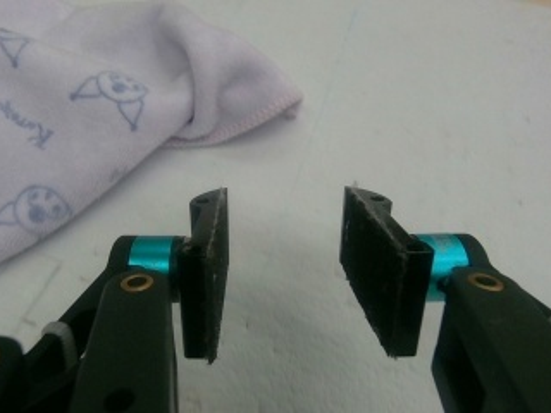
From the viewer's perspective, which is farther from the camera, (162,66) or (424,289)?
(162,66)

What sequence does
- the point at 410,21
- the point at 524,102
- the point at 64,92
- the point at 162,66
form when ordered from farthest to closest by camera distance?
the point at 410,21 → the point at 524,102 → the point at 162,66 → the point at 64,92

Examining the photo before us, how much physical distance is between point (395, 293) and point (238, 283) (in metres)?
0.075

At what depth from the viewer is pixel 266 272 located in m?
0.144

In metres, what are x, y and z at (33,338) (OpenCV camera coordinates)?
(-0.085, 0.046, 0.124)

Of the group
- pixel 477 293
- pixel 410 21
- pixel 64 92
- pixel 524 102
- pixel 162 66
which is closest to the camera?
pixel 477 293

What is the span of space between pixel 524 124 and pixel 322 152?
4.11 inches

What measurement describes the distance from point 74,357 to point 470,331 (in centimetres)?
6.7

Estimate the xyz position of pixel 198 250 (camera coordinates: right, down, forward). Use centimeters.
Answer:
(-1.5, 0.9, 7.3)

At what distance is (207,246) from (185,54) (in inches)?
4.48

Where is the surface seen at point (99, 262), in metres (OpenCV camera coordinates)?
(-0.068, 0.022, 0.140)

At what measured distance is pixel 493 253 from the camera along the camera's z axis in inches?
6.12

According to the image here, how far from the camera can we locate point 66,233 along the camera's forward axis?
14.6 cm

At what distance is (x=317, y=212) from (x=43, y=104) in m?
0.118

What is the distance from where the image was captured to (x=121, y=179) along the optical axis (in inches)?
6.32

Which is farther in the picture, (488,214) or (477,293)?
(488,214)

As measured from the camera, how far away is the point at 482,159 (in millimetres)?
181

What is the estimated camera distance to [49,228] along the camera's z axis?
0.141 meters

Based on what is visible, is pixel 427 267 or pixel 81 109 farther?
pixel 81 109

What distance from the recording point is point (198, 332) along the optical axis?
73mm

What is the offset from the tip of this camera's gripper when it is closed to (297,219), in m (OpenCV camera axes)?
(0.008, -0.001, 0.044)

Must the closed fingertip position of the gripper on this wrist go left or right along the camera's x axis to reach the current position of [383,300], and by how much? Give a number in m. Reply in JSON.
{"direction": "right", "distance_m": 0.023}

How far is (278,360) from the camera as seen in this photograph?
12.7cm

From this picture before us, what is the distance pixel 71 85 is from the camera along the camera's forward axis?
0.141m

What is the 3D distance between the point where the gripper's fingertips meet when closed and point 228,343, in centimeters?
4.7

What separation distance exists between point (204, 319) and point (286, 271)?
0.075m

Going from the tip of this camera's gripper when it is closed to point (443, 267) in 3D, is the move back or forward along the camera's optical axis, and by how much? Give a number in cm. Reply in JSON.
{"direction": "back", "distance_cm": 3.4}
